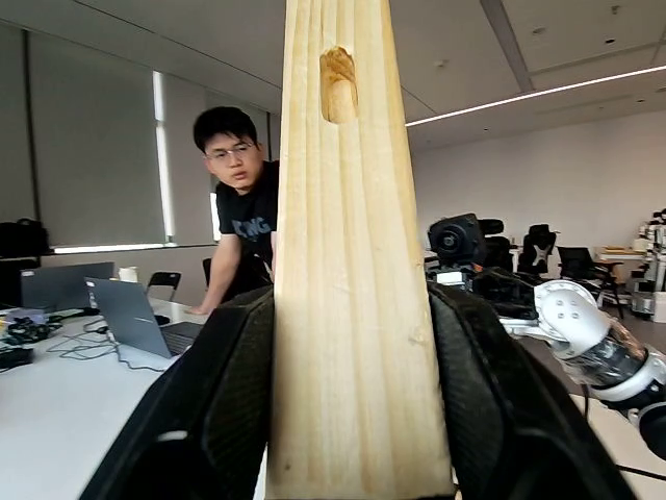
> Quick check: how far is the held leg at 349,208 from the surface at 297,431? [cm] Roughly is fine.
6
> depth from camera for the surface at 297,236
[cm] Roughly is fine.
9
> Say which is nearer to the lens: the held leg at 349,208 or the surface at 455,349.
surface at 455,349
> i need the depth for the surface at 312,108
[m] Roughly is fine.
0.10
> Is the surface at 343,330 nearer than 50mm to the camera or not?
no
